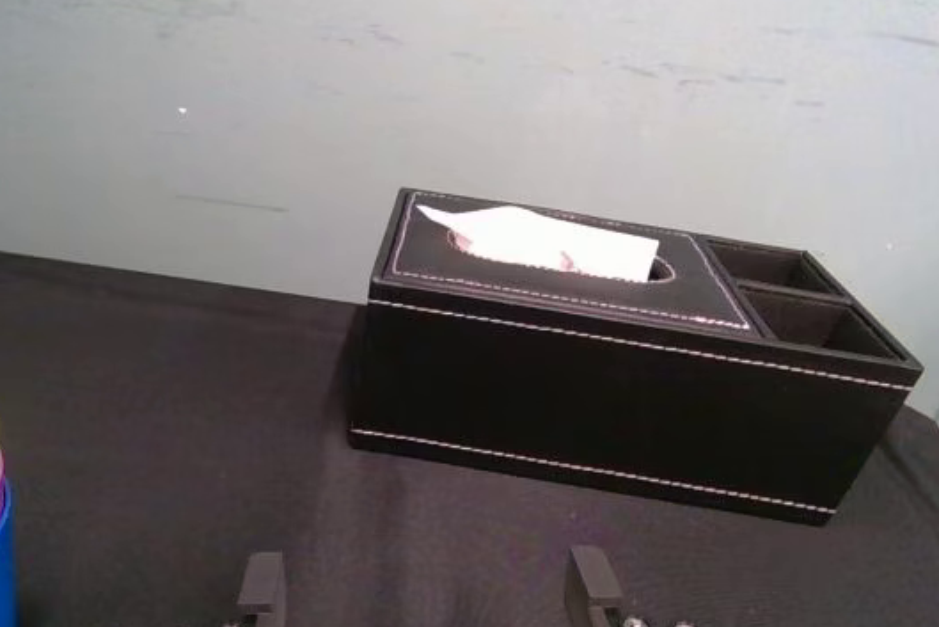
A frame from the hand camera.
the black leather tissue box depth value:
30.6 centimetres
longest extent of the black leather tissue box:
23.6 centimetres
